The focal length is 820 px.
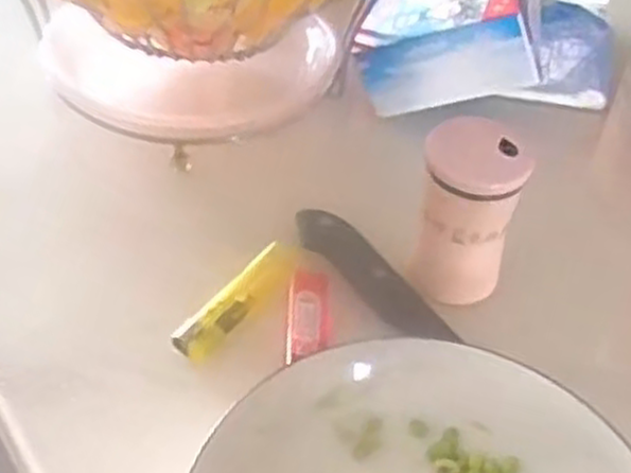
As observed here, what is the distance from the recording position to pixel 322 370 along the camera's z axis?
0.35 meters

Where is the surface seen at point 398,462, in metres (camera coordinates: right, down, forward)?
(0.035, 0.096, 0.349)

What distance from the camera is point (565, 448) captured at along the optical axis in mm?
343

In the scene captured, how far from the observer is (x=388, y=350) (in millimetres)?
363

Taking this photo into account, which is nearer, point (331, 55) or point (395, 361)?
point (395, 361)

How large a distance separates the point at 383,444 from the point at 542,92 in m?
0.30

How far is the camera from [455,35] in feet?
1.59

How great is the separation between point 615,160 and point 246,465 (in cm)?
48.0

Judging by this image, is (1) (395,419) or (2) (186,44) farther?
(2) (186,44)

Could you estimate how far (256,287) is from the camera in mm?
413

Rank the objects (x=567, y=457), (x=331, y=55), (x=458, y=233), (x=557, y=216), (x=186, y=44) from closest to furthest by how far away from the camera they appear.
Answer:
(x=567, y=457), (x=458, y=233), (x=186, y=44), (x=331, y=55), (x=557, y=216)

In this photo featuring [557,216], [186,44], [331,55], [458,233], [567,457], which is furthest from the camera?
[557,216]

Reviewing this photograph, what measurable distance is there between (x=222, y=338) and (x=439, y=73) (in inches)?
8.51

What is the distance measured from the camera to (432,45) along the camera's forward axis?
489 mm

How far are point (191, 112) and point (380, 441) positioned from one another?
0.799ft

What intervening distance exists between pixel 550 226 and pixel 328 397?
33.2 centimetres

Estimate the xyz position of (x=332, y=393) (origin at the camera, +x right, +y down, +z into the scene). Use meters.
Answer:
(0.007, 0.068, 0.355)

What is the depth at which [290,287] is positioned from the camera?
415 millimetres

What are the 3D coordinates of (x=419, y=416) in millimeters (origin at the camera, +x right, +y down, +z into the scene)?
(45, 78, 357)

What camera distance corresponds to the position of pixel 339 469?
34.2 cm

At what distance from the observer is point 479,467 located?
344 mm

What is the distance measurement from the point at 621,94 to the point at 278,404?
1.549ft

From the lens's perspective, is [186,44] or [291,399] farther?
[186,44]
